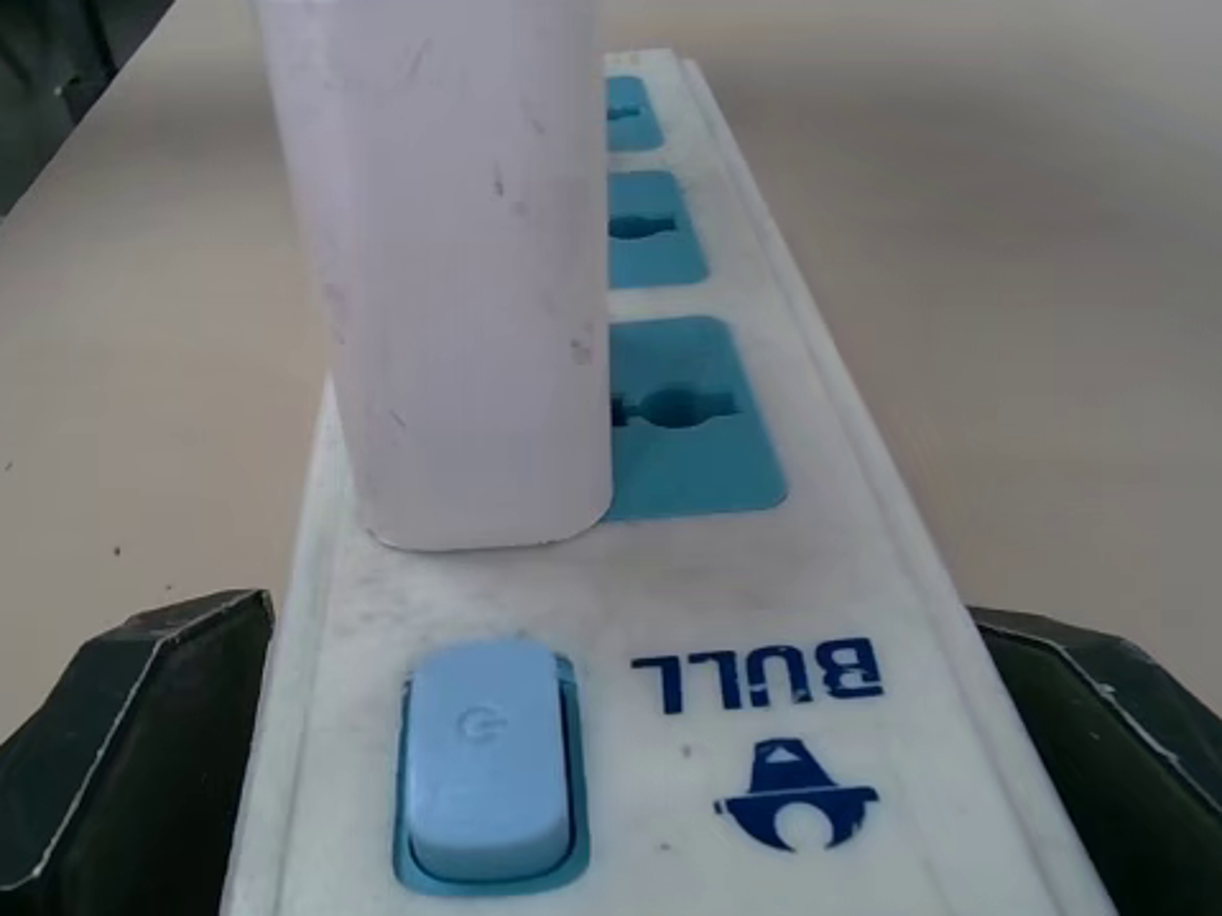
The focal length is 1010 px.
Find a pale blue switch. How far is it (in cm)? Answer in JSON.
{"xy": [485, 764], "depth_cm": 6.8}
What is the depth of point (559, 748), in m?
0.07
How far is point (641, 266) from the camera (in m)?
0.12
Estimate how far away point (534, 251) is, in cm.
7.1
